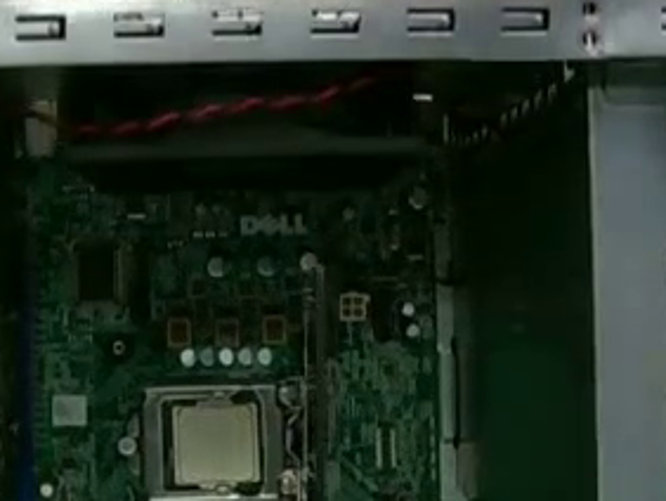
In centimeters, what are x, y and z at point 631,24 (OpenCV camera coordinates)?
(6.9, -5.2, 22.4)

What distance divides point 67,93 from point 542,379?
0.507 feet

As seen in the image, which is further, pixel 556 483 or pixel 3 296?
pixel 3 296

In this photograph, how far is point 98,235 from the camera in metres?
0.361

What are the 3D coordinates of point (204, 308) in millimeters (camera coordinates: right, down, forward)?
(-51, 23, 364)

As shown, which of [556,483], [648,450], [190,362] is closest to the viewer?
[648,450]

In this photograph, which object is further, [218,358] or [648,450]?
[218,358]

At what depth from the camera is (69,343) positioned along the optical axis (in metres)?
0.359

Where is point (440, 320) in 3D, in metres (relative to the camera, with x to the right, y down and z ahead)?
(0.042, 0.028, 0.375)

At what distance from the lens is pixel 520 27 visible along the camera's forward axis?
220mm

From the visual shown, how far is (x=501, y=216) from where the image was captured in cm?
31.4

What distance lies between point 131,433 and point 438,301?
0.131 m

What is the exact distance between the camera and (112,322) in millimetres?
361

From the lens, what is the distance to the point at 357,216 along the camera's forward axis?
373mm

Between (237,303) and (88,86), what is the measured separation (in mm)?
156

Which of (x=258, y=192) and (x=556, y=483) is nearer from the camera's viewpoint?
(x=556, y=483)

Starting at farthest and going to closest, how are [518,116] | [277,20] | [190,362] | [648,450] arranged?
1. [190,362]
2. [518,116]
3. [648,450]
4. [277,20]

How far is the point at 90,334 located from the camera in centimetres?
36.0

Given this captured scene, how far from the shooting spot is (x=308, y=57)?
0.213 m

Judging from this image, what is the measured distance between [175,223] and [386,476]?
0.129 m

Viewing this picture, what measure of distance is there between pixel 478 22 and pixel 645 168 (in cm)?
5.8

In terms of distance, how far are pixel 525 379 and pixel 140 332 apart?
0.497ft

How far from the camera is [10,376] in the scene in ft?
1.074
